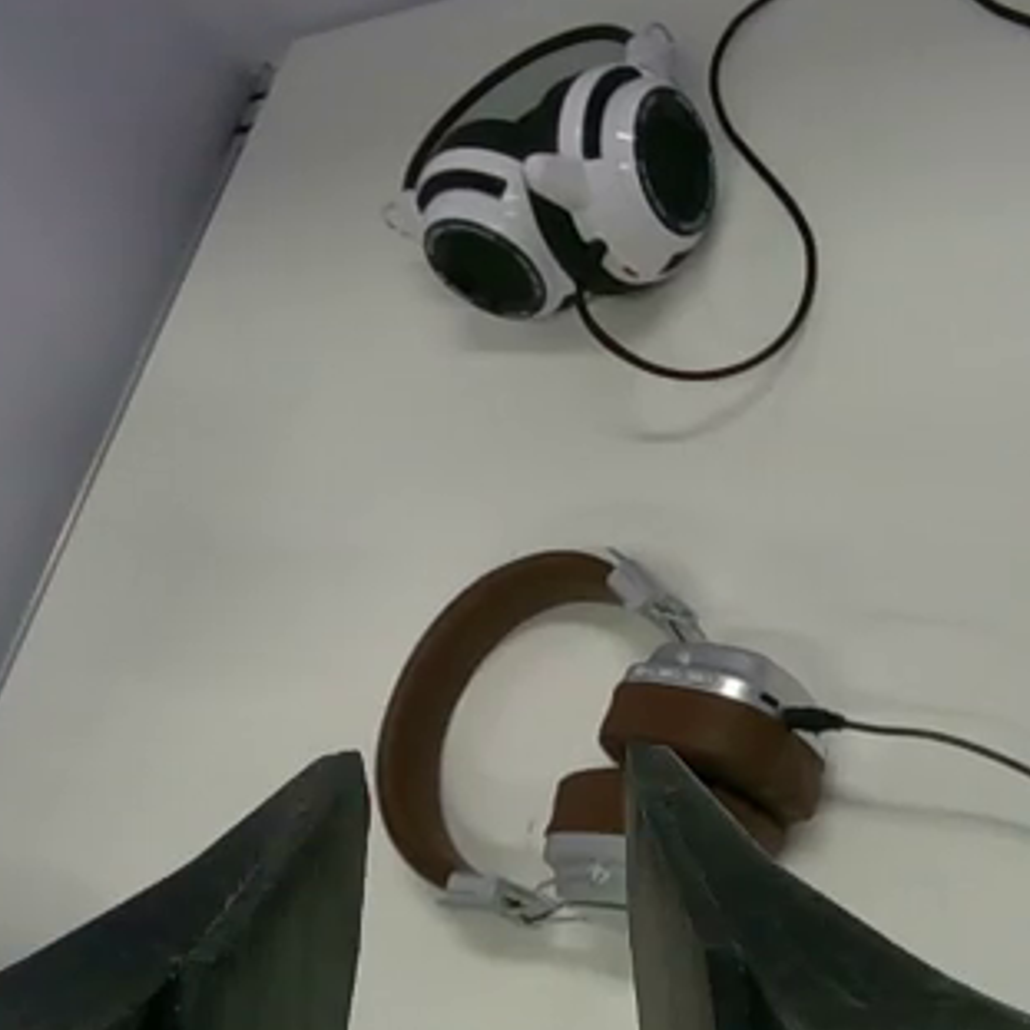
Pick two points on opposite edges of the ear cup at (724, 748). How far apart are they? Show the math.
Real size ≈ 7.7 cm
Edges: (610, 704), (820, 786)
Apparent size = √((820 − 610)² + (786 − 704)²) = 225 px
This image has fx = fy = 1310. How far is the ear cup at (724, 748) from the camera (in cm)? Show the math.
Distance = focal length × real size ÷ apparent size = 1310 × 7.7 ÷ 225 = 44.8 cm
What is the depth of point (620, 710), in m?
0.46
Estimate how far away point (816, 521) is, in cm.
52.9
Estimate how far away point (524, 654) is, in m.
0.59
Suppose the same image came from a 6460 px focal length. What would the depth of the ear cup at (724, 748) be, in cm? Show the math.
Distance = focal length × real size ÷ apparent size = 6460 × 7.7 ÷ 225 = 221.1 cm
